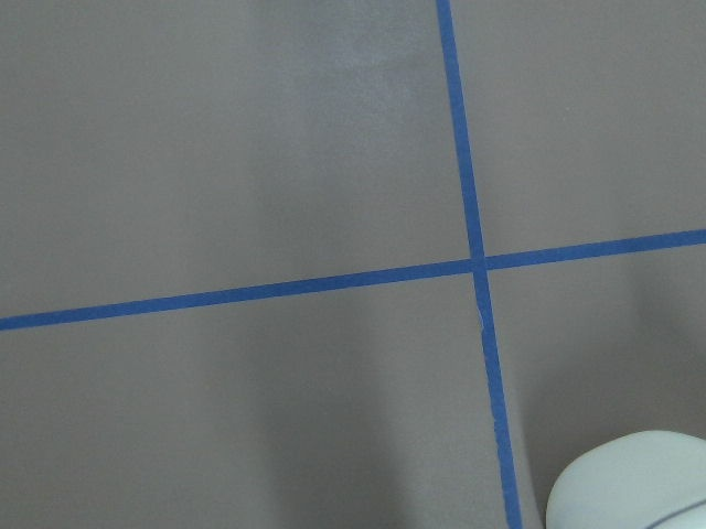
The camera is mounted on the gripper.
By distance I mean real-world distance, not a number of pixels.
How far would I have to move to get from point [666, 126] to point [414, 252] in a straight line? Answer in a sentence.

Taking depth into account, point [666, 126] and point [414, 252] are 20.0 cm apart.

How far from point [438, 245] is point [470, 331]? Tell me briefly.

As the crow flies, point [470, 331] to point [438, 245] is 6.6 cm.

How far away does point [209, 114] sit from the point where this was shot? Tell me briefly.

In camera coordinates, point [209, 114] has a depth of 39.4 cm.

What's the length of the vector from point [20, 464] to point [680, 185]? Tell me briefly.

Between point [20, 464] and point [680, 185], the distance is 52.8 cm.

